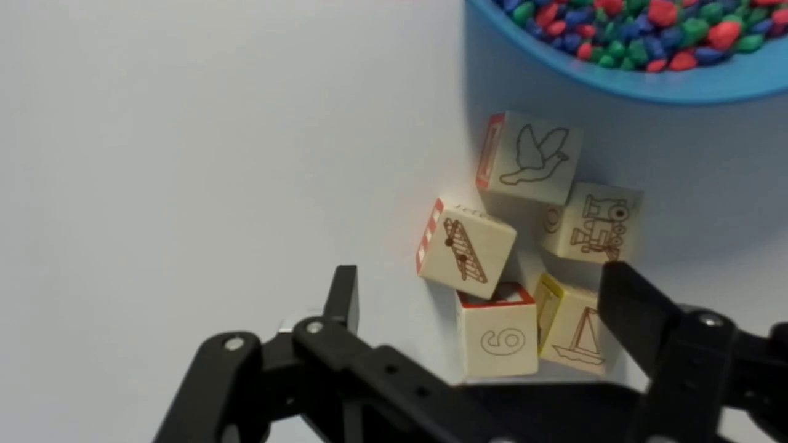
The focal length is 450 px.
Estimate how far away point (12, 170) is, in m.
0.201
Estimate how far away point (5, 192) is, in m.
0.203
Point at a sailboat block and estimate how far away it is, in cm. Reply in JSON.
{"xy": [581, 332], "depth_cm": 17.9}
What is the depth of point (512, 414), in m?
0.083
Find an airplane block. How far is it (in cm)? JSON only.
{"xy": [467, 247], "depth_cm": 17.3}
